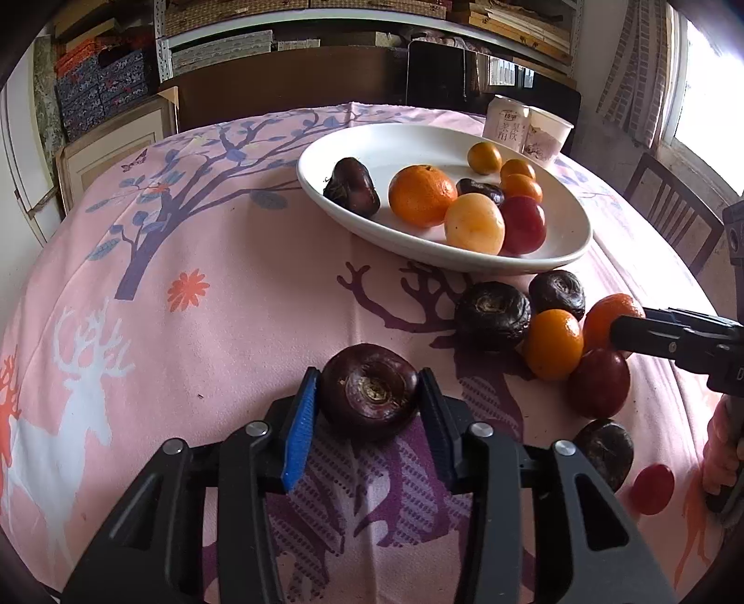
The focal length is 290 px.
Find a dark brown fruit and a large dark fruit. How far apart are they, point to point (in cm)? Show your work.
Dark brown fruit: at (349, 187), depth ≈ 16.2 cm
Large dark fruit: at (368, 384), depth ≈ 10.8 cm
Offset in the image plane ≈ 10.3 cm
Depth offset = 16.2 - 10.8 = 5.4 cm
Straight-line distance = sqrt(offset in the image plane^2 + depth offset^2) = sqrt(10.3^2 + 5.4^2) = 11.6 cm
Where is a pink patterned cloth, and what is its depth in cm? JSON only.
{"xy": [182, 303], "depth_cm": 14.9}
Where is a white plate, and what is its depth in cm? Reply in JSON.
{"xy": [386, 147], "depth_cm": 27.8}
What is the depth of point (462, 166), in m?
0.28
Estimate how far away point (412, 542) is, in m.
0.08
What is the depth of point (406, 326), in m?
0.15
